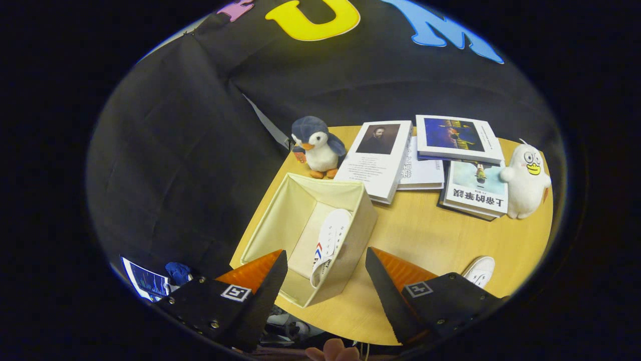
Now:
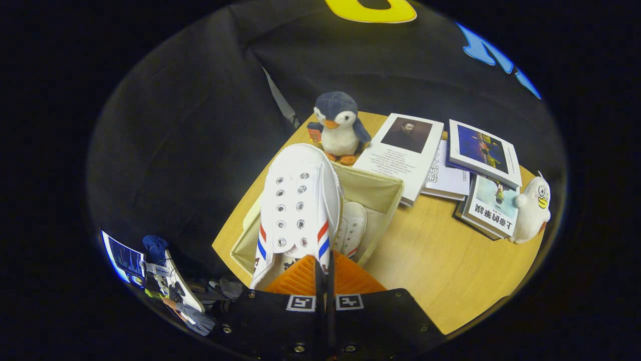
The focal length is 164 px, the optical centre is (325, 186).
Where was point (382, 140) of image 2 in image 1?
[357, 150]
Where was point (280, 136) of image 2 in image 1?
[277, 161]
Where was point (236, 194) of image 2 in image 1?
[247, 218]
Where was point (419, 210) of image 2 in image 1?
[402, 205]
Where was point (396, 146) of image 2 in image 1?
[369, 152]
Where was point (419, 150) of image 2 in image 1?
[389, 151]
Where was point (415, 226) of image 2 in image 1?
[401, 221]
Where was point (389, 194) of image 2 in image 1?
[357, 196]
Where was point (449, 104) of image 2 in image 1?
[418, 99]
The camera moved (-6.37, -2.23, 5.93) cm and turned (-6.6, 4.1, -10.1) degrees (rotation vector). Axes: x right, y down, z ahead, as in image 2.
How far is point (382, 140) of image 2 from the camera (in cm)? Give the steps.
In image 1: (357, 150)
Lens distortion: too large to triangulate
Depth by eye ≈ 39.7 cm
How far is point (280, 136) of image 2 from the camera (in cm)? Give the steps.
In image 1: (277, 161)
Lens distortion: too large to triangulate
Depth by eye ≈ 95.3 cm
